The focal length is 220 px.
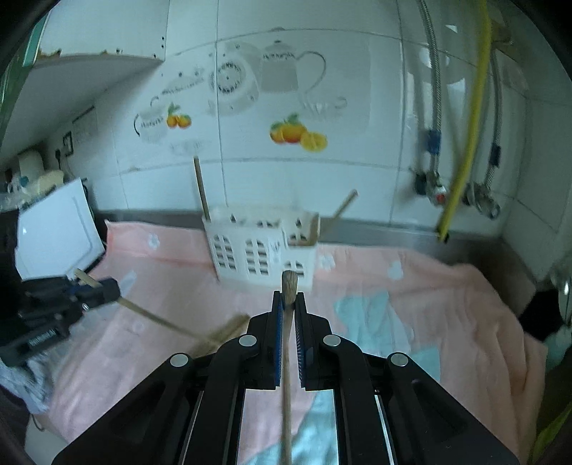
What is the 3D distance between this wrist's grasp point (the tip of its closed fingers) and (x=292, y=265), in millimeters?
235

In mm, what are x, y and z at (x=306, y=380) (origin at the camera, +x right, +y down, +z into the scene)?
(8, 48, 66)

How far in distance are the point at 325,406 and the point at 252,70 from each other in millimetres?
525

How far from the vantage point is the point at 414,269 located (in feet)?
1.263

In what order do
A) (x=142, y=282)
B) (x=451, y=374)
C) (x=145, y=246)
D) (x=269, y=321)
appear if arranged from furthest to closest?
(x=145, y=246) > (x=142, y=282) > (x=451, y=374) > (x=269, y=321)

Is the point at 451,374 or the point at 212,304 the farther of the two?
the point at 212,304

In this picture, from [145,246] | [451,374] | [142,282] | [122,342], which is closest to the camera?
[451,374]

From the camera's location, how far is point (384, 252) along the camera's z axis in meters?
0.393

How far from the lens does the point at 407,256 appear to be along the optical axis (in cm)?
38.5

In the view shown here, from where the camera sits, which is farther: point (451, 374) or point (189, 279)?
point (189, 279)

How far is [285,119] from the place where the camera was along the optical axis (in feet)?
1.097

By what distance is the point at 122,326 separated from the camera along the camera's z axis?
312 millimetres

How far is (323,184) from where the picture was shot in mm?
386

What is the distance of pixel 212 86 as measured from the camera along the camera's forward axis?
314mm

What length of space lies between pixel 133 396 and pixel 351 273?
0.417 meters

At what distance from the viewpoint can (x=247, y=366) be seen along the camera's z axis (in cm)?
7.0

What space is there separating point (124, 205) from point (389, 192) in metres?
0.669

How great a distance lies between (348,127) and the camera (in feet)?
1.055

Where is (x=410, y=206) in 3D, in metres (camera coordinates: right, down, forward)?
(0.242, -0.071, 0.371)

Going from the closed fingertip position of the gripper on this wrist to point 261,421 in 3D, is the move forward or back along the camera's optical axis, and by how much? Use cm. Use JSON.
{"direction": "forward", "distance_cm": 7.6}

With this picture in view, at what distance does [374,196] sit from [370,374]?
0.367 m

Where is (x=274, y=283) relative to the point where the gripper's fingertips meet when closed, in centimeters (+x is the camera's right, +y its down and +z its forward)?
(-2.0, 3.6, 25.9)

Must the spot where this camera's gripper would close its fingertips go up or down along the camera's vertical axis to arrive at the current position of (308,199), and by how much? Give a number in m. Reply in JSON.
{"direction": "up", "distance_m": 0.119}

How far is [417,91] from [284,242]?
35.2cm

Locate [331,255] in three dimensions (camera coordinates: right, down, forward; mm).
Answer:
(89, 24, 417)

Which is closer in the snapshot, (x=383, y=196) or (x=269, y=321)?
(x=269, y=321)

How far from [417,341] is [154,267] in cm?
57.3
